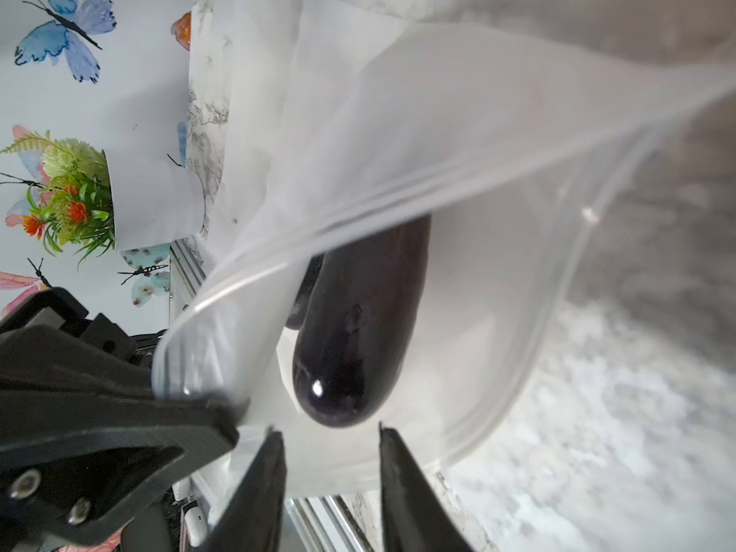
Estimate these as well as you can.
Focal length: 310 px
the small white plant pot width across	4.5 in.
